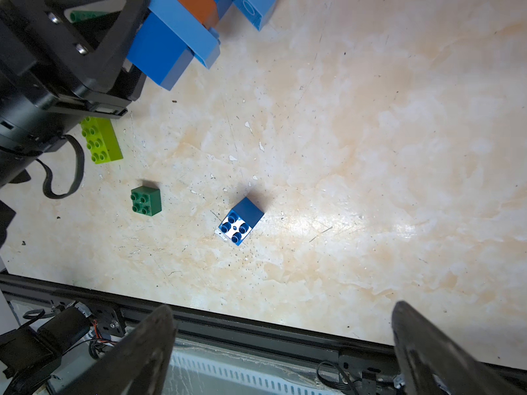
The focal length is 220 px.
In the left-right direction, the lime brick at (x=103, y=145) is displaced from the claw by 24.4 cm to the left.
In the pointing direction, the distance still to close between the jaws and the lime brick at (x=103, y=145) is 22.8 cm.
The end-effector-frame vertical offset from the gripper line to the lime brick at (x=103, y=145) comes out to 0.4 cm up.
